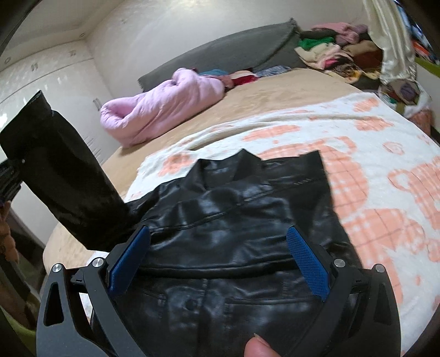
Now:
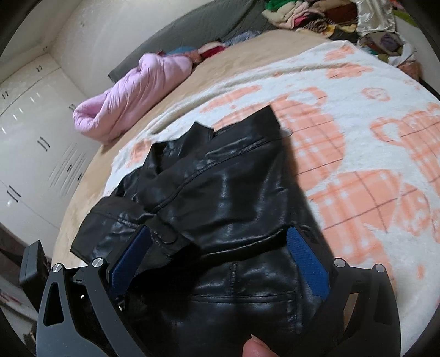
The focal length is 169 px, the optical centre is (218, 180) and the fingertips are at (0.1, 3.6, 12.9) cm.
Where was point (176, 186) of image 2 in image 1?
[234, 203]
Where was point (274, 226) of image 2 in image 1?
[325, 242]
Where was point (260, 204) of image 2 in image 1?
[312, 226]
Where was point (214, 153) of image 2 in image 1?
[274, 181]
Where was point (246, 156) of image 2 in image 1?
[302, 188]
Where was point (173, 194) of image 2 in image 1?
[228, 209]
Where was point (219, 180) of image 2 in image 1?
[280, 204]
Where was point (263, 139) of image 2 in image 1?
[315, 177]
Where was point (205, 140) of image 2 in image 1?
[257, 168]
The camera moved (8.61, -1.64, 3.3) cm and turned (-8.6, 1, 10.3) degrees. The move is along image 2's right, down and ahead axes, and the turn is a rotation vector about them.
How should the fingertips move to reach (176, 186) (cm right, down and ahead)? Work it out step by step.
Match in image 1: (234, 203)
Lens distortion: small
Without the rotation = (234, 203) rotated by (8.6, -1, -10.3) degrees = (232, 175)
Disparity in x = 232 - 176 = 56 px
Pixels from centre = 232 - 218 = 14 px
Depth = (focal length * move right - pixels from centre * move ahead) / disparity = (169 * 8.61 - 14 * 3.3) / 56 = (1455.09 - 46.2) / 56 = 1408.89 / 56 = 25.2 cm
Right of the camera ≈ -6.4 cm
Down from the camera ≈ 1.0 cm
Offset = (right, down, depth) - fingertips = (-6.4, 1.0, 25.2) - (0.1, 3.6, 12.9) = (-6.5, -2.6, 12.3) cm
Between the fingers? no
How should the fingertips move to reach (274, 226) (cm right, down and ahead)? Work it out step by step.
Match in image 1: (325, 242)
Lens distortion: too large to triangulate
Depth by eye ≈ 14.4 cm
Right of the camera ≈ 5.1 cm
Down from the camera ≈ 4.2 cm
Offset = (right, down, depth) - fingertips = (5.1, 4.2, 14.4) - (0.1, 3.6, 12.9) = (5.0, 0.6, 1.5) cm
Between the fingers? maybe
